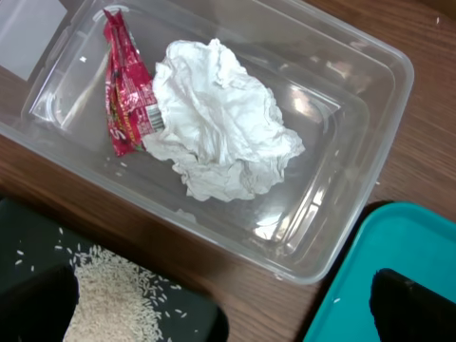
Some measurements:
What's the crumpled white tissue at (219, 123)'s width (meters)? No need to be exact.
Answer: About 0.12 meters.
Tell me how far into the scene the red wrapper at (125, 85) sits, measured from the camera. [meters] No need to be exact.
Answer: Roughly 0.30 meters.
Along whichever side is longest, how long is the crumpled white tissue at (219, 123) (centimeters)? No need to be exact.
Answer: Best guess, 16 centimeters.
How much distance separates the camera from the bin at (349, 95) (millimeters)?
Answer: About 324 millimeters from the camera.
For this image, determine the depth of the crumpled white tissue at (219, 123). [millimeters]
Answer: Close to 290 millimeters.
